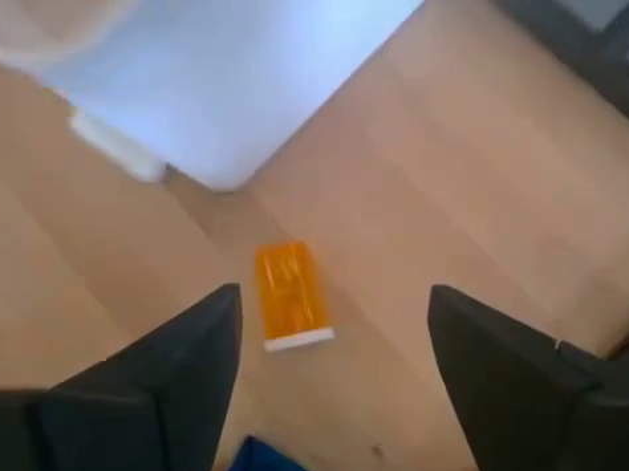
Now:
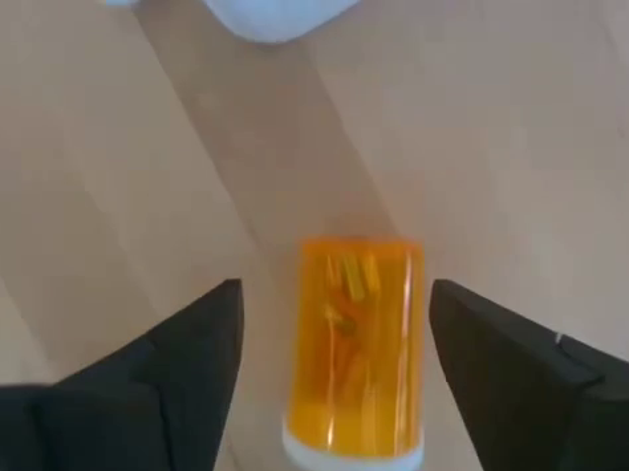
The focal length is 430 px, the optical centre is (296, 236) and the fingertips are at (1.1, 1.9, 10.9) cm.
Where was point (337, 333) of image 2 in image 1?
[275, 286]
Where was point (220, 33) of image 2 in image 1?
[208, 191]
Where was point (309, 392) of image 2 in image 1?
[270, 316]
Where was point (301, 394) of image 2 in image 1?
[267, 319]
